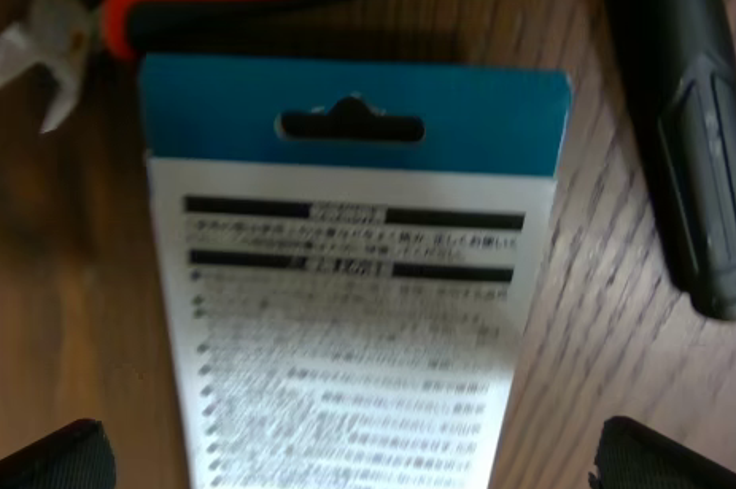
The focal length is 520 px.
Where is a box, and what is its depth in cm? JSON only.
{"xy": [352, 177], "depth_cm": 9.4}
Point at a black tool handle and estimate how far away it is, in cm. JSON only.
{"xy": [670, 21], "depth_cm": 9.1}
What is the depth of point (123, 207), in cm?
12.6
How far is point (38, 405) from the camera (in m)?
0.158
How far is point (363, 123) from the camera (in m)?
0.090
